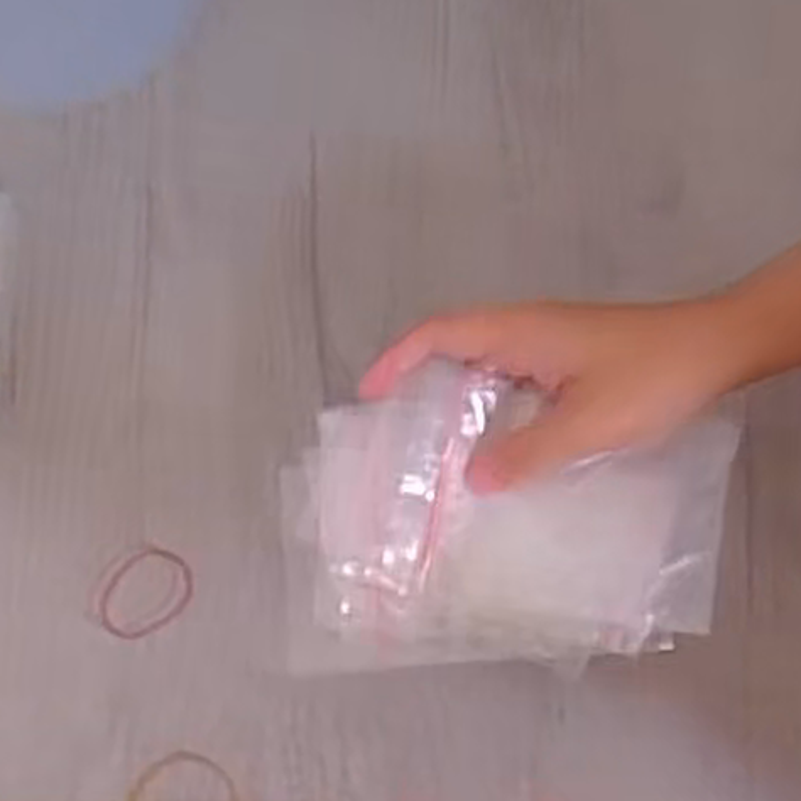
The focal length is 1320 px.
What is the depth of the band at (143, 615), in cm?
55.4
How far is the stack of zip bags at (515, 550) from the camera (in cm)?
48.7
